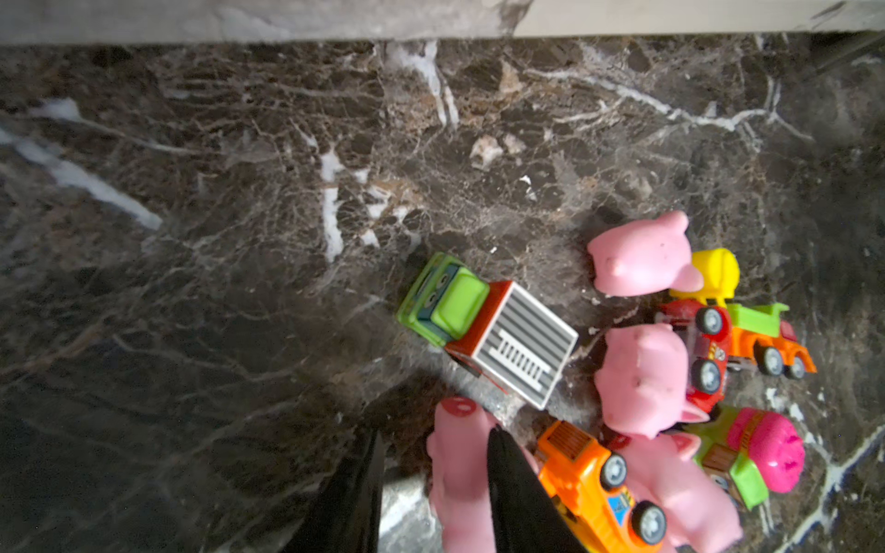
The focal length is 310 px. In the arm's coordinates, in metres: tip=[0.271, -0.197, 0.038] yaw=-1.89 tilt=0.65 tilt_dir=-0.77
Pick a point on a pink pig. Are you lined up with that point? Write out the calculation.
Pink pig: at (460, 484)
Going straight down, the gripper lands at: (413, 415)
Error right in the image ~ 0.008 m
Error up in the image ~ -0.010 m
Image right, in the arm's axes = (cos(yaw), sin(yaw)) = (cos(-1.89), sin(-1.89)) = (-0.314, -0.949)
Image up, in the arm's axes = (-sin(yaw), cos(yaw)) = (0.949, -0.314)
Move = error right * image right + error up * image up = 0.008 * (-0.314, -0.949) + (-0.010) * (0.949, -0.314) = (-0.012, -0.004) m
New position = tip + move = (0.271, -0.197) + (-0.012, -0.004) = (0.259, -0.201) m
Distance to move = sqrt((-0.012)**2 + (-0.004)**2) = 0.013 m
Lined up (within 0.02 m)? 0.013 < 0.02, so yes
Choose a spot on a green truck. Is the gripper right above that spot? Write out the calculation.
Green truck: at (488, 331)
Going straight down, the gripper lands at: (413, 415)
Error right in the image ~ 0.013 m
Error up in the image ~ 0.033 m
Image right, in the arm's axes = (cos(yaw), sin(yaw)) = (cos(-1.89), sin(-1.89)) = (-0.314, -0.949)
Image up, in the arm's axes = (-sin(yaw), cos(yaw)) = (0.949, -0.314)
Move = error right * image right + error up * image up = 0.013 * (-0.314, -0.949) + 0.033 * (0.949, -0.314) = (0.027, -0.023) m
New position = tip + move = (0.271, -0.197) + (0.027, -0.023) = (0.298, -0.220) m
Distance to move = sqrt(0.027**2 + (-0.023)**2) = 0.035 m
Lined up (within 0.02 m)? 0.035 >= 0.02, so no
